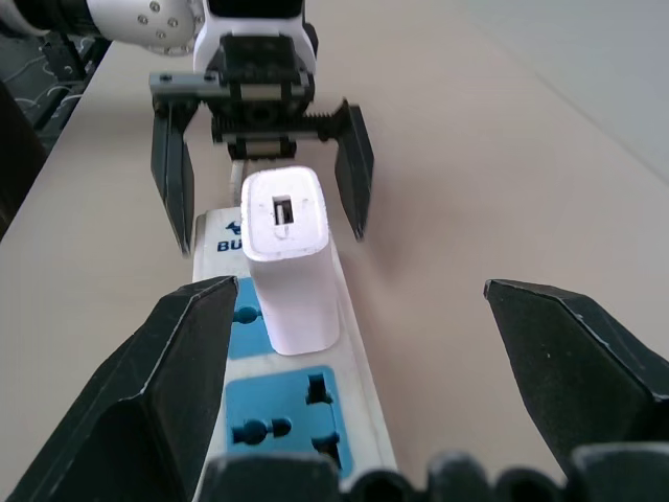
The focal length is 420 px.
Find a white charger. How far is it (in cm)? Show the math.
Pixel: (284, 217)
Opposite edges: (276, 170), (302, 353)
Span in the image = √((302 − 276)² + (353 − 170)²) = 185 px
Real span ≈ 6.2 cm
Depth = focal length × real span / span in the image = 420 × 6.2 / 185 = 14.1 cm
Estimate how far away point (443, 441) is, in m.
0.137
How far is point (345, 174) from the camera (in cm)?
19.6
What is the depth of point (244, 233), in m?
0.120
